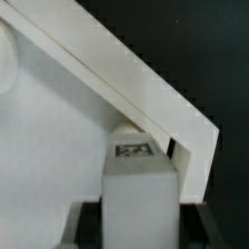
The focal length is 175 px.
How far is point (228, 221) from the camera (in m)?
0.186
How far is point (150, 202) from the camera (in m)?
0.069
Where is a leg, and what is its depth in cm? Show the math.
Location: (139, 195)
Edges: (102, 187), (178, 187)
Apparent size = 178 - 102 = 76 px
Real size: about 3.0 cm
Distance from the camera = focal length * real size / apparent size = 175 * 3.0 / 76 = 6.9 cm
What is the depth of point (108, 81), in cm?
12.9
